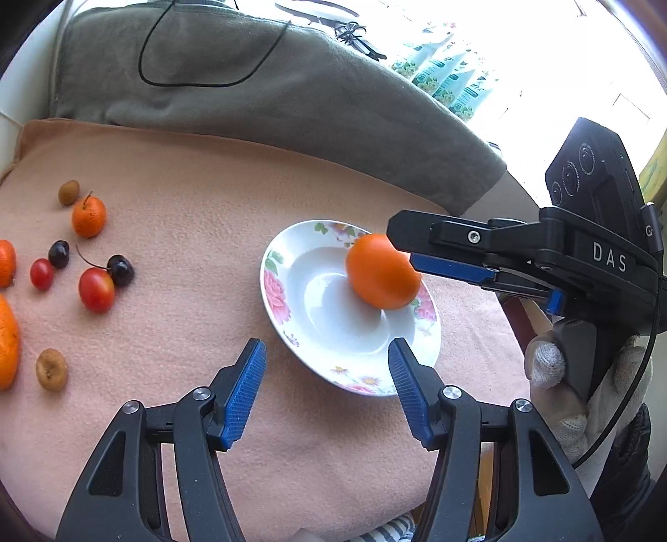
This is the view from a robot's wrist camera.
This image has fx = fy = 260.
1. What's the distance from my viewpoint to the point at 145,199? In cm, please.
20.3 cm
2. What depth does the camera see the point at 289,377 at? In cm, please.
17.7 cm
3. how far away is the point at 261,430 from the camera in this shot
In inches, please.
5.7 in
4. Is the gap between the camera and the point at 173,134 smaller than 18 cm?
No
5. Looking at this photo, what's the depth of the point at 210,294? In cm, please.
18.9 cm
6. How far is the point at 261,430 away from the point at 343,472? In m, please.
0.069 m
